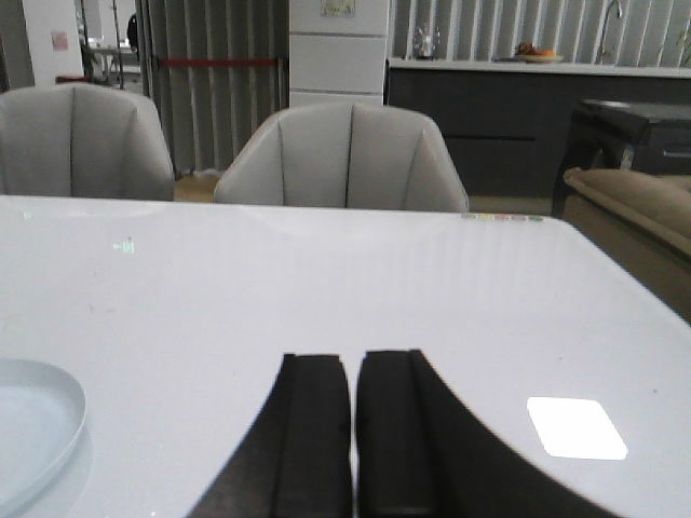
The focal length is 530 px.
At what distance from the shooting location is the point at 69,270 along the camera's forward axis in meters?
0.640

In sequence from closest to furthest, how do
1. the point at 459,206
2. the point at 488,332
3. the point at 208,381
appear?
the point at 208,381
the point at 488,332
the point at 459,206

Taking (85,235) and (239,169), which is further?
(239,169)

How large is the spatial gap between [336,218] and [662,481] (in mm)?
585

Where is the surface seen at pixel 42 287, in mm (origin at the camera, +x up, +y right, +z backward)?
(-45, -331, -594)

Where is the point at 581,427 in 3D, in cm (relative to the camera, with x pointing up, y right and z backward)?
(-13.8, 18.2, -40.9)

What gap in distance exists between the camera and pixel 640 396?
0.449 meters

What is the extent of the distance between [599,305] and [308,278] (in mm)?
335

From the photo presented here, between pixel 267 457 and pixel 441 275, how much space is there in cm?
60.4

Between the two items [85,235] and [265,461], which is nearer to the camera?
[265,461]

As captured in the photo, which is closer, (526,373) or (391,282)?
(526,373)

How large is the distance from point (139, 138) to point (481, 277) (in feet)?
2.608

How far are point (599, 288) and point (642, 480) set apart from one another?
1.076ft

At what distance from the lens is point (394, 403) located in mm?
95

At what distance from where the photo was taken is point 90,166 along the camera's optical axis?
116.9 cm

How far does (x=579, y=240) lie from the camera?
2.662 feet

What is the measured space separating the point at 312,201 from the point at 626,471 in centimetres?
78.1

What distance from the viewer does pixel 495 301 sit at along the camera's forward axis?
60.4cm

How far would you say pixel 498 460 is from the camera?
0.249 feet

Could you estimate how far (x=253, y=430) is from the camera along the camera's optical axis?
0.084m

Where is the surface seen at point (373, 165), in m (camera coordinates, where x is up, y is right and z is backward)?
(0.159, 0.061, -1.045)

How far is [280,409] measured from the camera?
3.52 inches

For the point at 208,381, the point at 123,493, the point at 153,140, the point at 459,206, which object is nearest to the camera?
the point at 123,493
